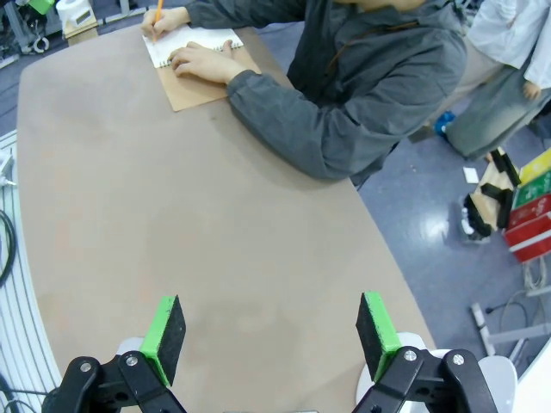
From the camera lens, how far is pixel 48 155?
1.554 feet

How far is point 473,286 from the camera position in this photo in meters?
1.577

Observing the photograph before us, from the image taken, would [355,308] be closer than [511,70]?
Yes

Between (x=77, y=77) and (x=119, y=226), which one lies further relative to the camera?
(x=77, y=77)

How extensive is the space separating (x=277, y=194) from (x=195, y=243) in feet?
0.529

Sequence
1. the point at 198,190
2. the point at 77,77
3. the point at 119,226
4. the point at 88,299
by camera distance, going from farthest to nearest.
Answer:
the point at 77,77, the point at 198,190, the point at 119,226, the point at 88,299

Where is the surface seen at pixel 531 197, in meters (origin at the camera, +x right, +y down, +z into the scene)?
(1.799, -0.115, 1.678)

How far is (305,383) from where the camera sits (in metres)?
0.427

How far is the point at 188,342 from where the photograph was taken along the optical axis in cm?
41.9

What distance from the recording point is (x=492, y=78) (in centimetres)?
139.5

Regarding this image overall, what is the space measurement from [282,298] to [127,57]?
0.604 metres

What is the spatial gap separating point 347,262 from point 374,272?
5.4cm

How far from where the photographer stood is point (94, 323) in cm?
39.8

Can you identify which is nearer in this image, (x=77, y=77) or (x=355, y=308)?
(x=355, y=308)

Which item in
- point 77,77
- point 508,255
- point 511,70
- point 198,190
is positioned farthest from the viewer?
point 508,255

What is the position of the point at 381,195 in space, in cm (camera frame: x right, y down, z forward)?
(58.2, -9.9, 166.3)

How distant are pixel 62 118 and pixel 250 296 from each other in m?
0.507

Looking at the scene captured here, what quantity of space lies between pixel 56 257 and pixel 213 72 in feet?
1.437

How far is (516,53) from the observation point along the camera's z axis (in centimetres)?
106.1

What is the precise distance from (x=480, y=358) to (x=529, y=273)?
30.75 inches

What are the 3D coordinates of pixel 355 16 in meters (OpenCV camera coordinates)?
(0.145, -0.358, 0.477)

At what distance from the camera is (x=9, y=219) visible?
0.533 metres

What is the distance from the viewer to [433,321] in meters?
1.457
